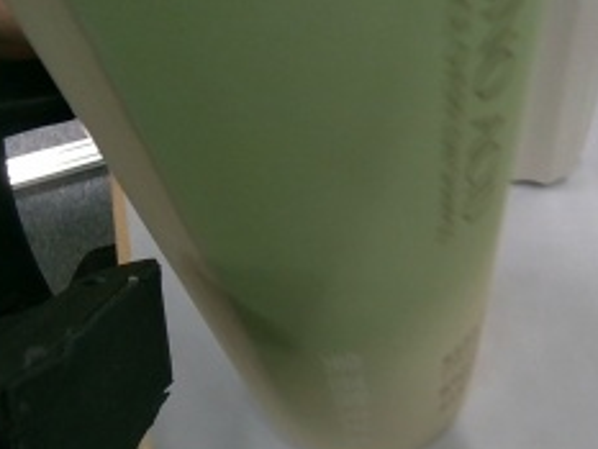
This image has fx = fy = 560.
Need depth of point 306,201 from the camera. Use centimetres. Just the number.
7.8

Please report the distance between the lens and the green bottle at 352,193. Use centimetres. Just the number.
7.7

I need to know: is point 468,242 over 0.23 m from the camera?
No

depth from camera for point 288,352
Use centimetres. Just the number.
11.5

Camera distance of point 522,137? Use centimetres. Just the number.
21.3

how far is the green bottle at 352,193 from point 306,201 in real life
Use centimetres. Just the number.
0.6

